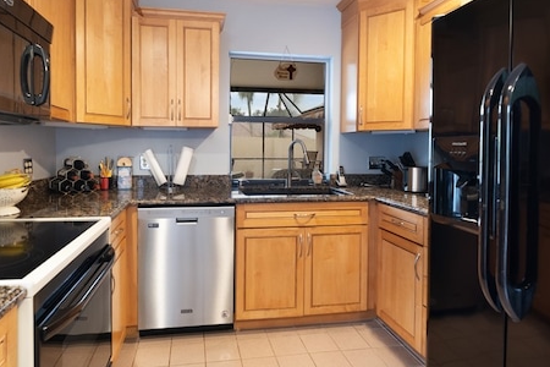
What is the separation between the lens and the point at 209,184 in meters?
2.89

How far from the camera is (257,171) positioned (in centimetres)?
305

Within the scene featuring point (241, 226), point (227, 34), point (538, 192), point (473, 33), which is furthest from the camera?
point (227, 34)

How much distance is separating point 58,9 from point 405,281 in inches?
102

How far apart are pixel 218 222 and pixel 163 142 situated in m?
0.93

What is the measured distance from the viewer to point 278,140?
3.09m

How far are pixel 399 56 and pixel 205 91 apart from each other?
143 cm

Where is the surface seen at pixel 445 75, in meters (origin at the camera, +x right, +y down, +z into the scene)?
(0.62, -0.40, 1.31)

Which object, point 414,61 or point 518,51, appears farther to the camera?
point 414,61

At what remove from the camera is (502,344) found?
116 centimetres

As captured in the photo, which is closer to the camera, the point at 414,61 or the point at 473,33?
the point at 473,33

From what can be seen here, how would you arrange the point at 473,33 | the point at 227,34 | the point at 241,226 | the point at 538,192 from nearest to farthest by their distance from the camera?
the point at 538,192 → the point at 473,33 → the point at 241,226 → the point at 227,34

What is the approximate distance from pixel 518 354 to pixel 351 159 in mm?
2167

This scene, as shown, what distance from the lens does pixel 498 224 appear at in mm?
1032

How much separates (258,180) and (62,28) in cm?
178

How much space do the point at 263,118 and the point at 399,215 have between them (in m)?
1.38

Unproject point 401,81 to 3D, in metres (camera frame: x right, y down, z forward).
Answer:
(0.91, -0.75, 2.58)

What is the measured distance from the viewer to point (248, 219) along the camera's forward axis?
2360 millimetres

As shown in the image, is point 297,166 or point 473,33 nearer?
point 473,33

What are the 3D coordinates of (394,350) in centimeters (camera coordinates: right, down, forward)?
(73, 103, 233)

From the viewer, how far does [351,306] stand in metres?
2.58

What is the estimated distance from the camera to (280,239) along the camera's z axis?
7.93ft

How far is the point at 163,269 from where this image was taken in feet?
7.39
